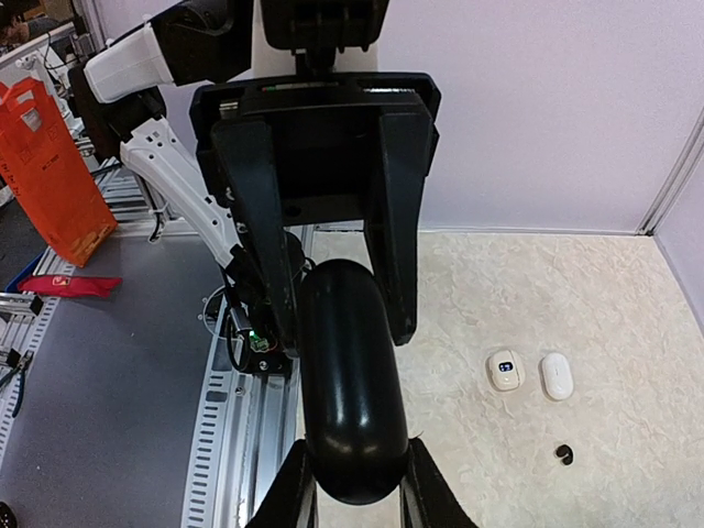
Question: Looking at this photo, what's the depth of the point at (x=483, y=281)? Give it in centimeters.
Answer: 56 centimeters

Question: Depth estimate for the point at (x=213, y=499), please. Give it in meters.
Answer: 0.35 meters

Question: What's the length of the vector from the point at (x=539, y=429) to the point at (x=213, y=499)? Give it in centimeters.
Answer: 40 centimeters

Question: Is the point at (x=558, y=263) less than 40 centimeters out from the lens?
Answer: nope

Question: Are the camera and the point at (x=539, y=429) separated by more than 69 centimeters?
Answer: nope

